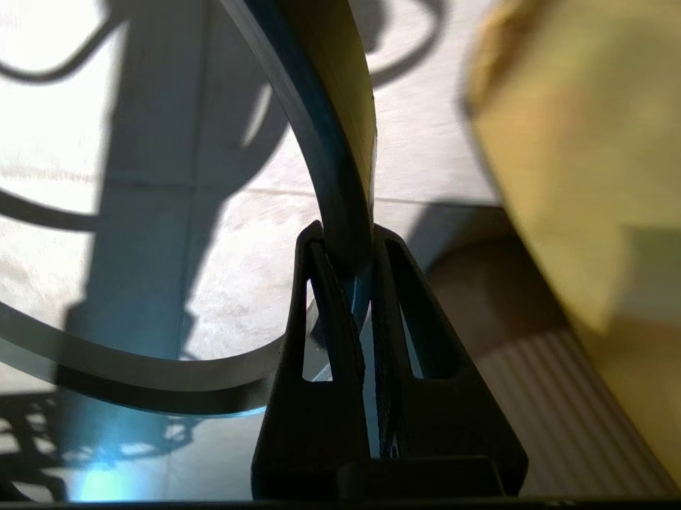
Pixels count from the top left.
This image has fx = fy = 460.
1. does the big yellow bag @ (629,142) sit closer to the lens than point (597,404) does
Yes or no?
yes
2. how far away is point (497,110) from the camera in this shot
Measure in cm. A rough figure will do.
About 28 cm from the camera.
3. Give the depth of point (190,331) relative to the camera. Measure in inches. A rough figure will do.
17 in, roughly.
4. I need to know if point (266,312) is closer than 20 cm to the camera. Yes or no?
no
